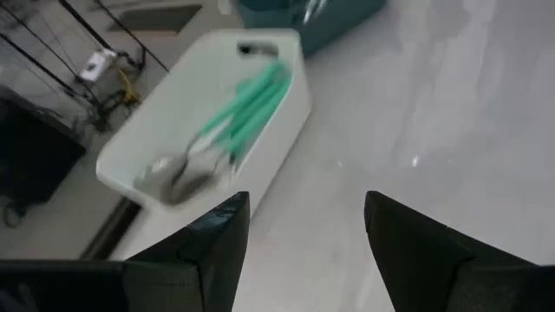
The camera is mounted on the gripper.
**Which vertical way does the arm shift, in its camera's picture, to aim straight at the green handle at (261, 81)? Answer in JSON.**
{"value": "up"}

**In the direction the fingers point, how far is the green handle at (261, 81) ahead of the jaws? I need it in cm. Answer in JSON.**
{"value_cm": 20.1}

**Tell me if the green handle at (261, 81) is further right than the fingers. Answer in JSON.**
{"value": false}

